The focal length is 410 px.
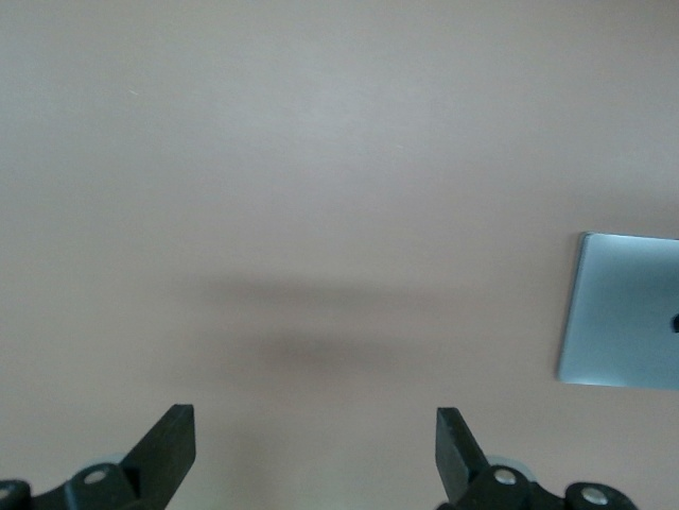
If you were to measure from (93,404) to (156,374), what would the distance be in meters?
0.099

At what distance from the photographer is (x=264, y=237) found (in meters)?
0.526

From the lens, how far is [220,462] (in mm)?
577

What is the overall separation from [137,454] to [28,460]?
0.635 metres

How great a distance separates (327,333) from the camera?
0.549 metres

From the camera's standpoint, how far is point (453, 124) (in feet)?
1.667

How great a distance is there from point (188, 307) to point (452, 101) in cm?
42.6

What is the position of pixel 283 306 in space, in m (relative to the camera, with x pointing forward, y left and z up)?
(0.542, 0.078, -0.062)

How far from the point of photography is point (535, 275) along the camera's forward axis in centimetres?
54.3

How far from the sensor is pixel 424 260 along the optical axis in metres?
0.536

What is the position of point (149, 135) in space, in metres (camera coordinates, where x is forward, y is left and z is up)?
(0.502, 0.238, 0.152)

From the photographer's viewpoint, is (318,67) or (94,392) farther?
(94,392)

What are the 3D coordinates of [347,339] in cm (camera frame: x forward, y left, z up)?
(55.1, -0.6, -10.7)

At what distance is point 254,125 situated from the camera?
503mm

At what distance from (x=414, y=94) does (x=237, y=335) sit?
382mm

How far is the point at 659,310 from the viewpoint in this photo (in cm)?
54.9

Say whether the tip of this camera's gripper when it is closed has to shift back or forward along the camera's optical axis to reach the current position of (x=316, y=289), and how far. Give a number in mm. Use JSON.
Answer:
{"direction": "forward", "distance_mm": 375}

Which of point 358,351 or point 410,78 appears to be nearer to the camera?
point 410,78

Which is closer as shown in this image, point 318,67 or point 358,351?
point 318,67

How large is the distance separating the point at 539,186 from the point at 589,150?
0.250 feet

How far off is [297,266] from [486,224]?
250mm

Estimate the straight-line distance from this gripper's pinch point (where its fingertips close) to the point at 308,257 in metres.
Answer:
0.375

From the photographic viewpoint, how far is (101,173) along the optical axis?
0.508 meters

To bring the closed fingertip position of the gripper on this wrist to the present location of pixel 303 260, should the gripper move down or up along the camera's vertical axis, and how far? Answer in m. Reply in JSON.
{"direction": "up", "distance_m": 0.061}

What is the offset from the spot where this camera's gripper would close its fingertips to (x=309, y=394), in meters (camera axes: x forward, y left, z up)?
(0.399, 0.036, -0.123)
